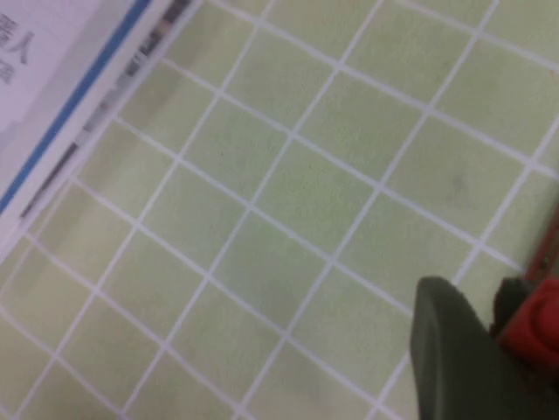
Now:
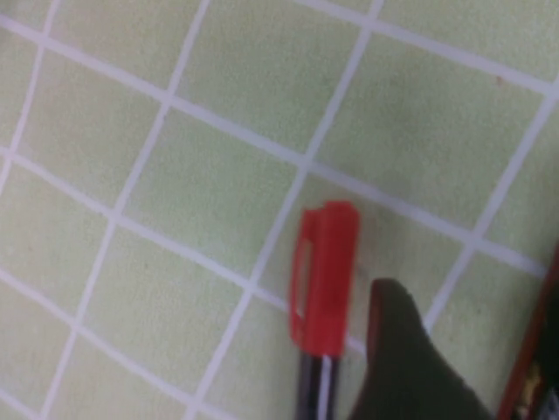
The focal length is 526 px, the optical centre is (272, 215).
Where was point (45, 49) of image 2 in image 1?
[258, 29]
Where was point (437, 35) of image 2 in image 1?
[518, 44]
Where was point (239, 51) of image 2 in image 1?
[392, 41]
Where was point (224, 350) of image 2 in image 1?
[355, 225]
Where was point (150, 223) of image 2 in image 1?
[314, 142]
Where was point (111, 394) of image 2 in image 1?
[267, 252]
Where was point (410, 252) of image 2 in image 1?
[489, 168]
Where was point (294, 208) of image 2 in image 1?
[416, 137]
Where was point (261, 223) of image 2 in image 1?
[392, 145]
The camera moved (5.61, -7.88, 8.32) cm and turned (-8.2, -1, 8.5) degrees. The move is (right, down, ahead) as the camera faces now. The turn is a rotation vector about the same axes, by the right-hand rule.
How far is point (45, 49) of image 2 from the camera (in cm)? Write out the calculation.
Match in image 1: (258, 29)
Lens distortion: small
With the camera's turn undone = (258, 29) rotated by (8.2, 1, -8.5) degrees = (232, -57)
Parallax in x = 232 - 45 = 187 px
Pixels from centre = 232 - 272 = -40 px
Depth = (focal length × move right - pixels from centre × move ahead) / parallax = (526 × 5.61 - (-40) × 8.32) / 187 = (2950.86 - (-332.8)) / 187 = 3283.66 / 187 = 17.6 cm
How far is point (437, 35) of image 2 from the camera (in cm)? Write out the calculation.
Match in image 1: (518, 44)
Lens distortion: small
With the camera's turn undone = (518, 44) rotated by (8.2, 1, -8.5) degrees = (510, -84)
Parallax in y = -84 - 35 = -119 px
Pixels from centre = -84 - 215 = -299 px
Depth = (focal length × move down - pixels from centre × move ahead) / parallax = (526 × (-7.88) - (-299) × 8.32) / (-119) = (-4144.88 - (-2487.68)) / (-119) = -1657.2 / (-119) = 13.9 cm
